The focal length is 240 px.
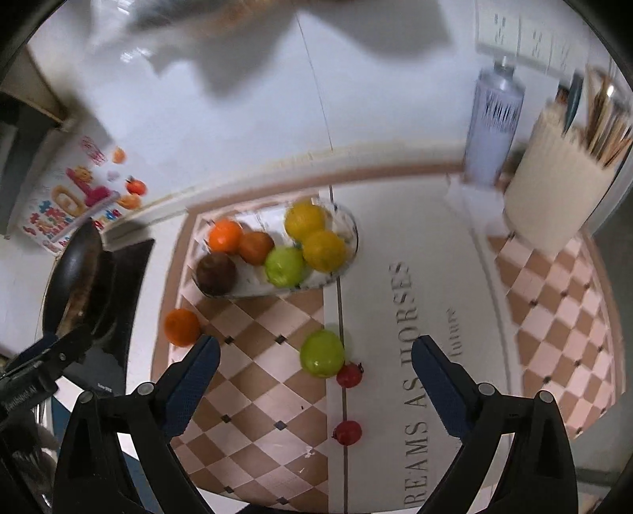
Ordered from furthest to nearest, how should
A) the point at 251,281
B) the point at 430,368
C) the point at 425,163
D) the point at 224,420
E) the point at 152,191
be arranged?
the point at 152,191 → the point at 425,163 → the point at 251,281 → the point at 224,420 → the point at 430,368

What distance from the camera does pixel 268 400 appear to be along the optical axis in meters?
0.290

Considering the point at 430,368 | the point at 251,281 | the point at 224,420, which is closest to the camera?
the point at 430,368

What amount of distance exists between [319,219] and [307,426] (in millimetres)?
278

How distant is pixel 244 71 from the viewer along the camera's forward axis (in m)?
0.263

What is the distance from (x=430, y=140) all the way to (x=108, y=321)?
2.512 feet

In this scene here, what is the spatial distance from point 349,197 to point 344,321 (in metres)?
0.218

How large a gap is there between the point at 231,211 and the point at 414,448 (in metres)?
0.508

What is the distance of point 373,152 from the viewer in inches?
15.91

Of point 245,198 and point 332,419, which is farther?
point 245,198

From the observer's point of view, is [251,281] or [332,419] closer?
[332,419]

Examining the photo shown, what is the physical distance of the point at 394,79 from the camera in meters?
0.279

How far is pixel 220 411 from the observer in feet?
0.959

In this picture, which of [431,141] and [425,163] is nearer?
[431,141]

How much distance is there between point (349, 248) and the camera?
0.341 metres

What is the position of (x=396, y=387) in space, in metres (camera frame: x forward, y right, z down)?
(0.265, 0.100, 0.146)

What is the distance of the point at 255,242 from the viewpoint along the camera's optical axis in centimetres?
33.9

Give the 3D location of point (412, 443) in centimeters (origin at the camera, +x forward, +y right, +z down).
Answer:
(22.5, 11.9, 21.3)

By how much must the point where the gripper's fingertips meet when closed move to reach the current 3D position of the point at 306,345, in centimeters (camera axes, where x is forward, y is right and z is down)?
(14.3, -1.1, 5.2)

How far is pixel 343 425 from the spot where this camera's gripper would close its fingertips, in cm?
18.6

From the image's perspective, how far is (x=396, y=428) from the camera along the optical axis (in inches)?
9.43

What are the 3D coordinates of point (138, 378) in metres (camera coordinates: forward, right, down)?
(0.341, -0.336, 0.209)

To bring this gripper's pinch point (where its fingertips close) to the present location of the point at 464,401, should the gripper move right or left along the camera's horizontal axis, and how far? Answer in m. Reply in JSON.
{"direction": "right", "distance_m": 0.047}

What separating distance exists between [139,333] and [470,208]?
2.148 feet

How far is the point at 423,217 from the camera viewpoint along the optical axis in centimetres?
36.4

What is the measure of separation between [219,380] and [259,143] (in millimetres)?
399

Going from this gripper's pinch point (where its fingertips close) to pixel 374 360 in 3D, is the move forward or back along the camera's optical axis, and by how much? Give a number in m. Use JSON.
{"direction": "forward", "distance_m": 0.158}
